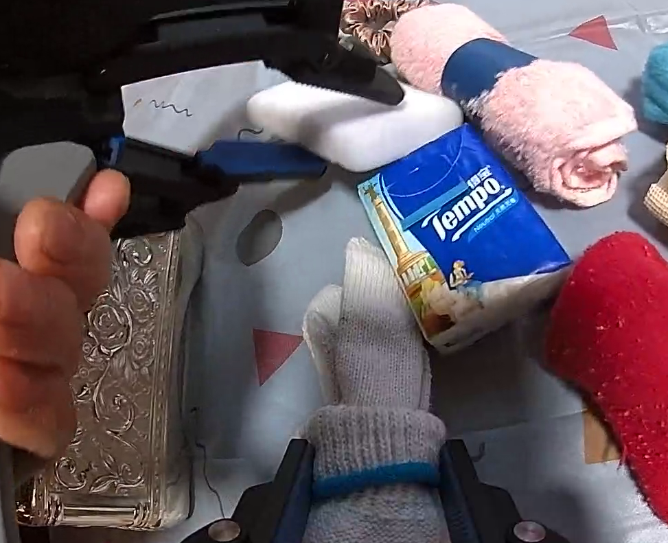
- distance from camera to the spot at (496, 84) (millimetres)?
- It's 143 millimeters away.
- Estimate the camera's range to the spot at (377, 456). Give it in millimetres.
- 101 millimeters, roughly.
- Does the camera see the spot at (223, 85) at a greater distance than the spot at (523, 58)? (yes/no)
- Yes
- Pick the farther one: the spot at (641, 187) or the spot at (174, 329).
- The spot at (174, 329) lies farther out.
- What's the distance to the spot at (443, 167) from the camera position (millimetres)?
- It's about 149 millimeters away.
